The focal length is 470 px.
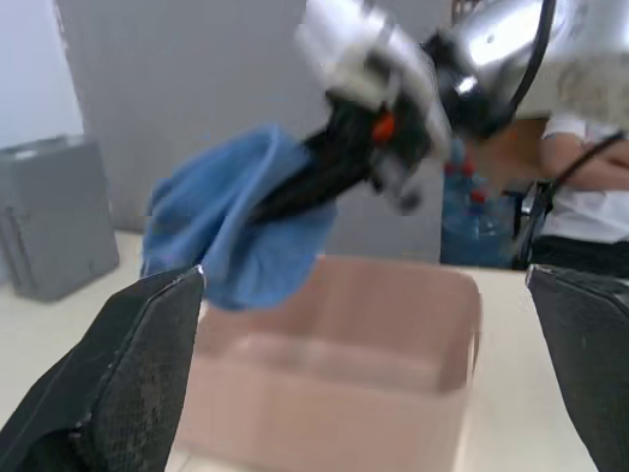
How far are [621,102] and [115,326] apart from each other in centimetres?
28.3

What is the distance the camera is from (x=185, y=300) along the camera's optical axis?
8.9 centimetres

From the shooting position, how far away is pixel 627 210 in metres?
0.91

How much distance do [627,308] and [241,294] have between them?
0.671ft

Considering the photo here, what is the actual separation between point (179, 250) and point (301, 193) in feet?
0.22

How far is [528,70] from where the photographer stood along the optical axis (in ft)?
0.84

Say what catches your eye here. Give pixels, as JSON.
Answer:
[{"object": "container", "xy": [337, 386]}]

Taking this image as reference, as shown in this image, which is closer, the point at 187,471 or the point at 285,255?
the point at 285,255

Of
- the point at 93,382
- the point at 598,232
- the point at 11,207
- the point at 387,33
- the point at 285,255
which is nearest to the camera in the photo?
the point at 93,382

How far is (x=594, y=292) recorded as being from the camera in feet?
0.25

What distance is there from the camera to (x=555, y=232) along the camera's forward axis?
969 millimetres

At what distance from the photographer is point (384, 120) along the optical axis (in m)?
0.24

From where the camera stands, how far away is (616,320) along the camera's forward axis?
70mm

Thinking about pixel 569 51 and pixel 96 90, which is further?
pixel 96 90

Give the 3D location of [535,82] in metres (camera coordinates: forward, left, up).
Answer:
(0.264, -0.125, 0.087)

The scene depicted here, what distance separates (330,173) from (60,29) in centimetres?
67.2

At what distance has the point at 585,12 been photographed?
0.24 meters

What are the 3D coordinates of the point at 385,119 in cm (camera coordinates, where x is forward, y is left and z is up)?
(24.3, -3.7, 6.0)
